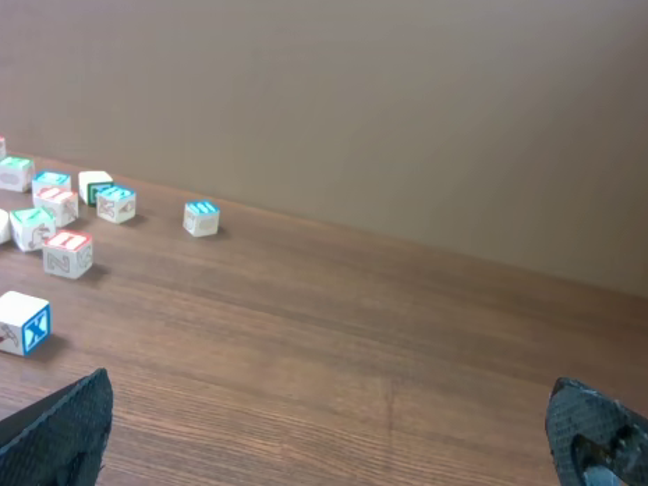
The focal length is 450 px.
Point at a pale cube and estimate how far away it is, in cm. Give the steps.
Pixel: (17, 318)
Edge pixels: (8, 353), (21, 294)
Apparent size = √((21 - 8)² + (353 - 294)²) = 60 px
Actual size ≈ 4.0 cm
Distance from the camera = focal length × actual size / apparent size = 450 × 4.0 / 60 = 30.0 cm
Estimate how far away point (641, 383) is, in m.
0.460
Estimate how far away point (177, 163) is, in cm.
62.5
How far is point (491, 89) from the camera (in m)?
0.561
